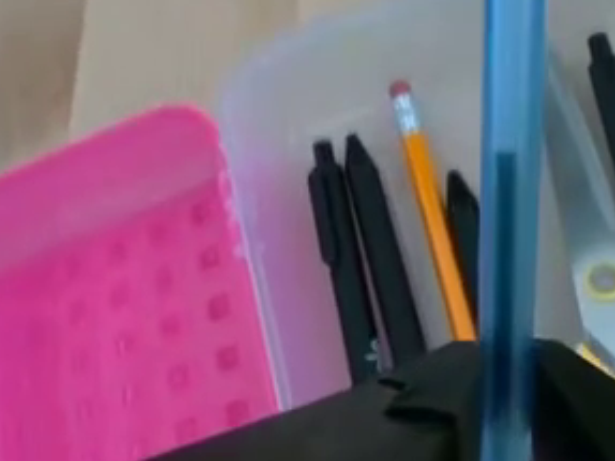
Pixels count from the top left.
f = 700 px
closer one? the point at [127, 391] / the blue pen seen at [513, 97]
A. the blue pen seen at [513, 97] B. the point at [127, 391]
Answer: A
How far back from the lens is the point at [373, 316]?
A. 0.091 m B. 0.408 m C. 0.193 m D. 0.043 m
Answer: C
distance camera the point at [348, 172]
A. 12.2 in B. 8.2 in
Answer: B
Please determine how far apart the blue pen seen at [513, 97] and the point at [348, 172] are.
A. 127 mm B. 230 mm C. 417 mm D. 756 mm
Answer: A
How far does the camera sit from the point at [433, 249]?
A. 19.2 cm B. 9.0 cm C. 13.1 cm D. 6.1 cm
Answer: A
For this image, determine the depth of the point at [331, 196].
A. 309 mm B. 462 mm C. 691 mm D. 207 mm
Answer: D
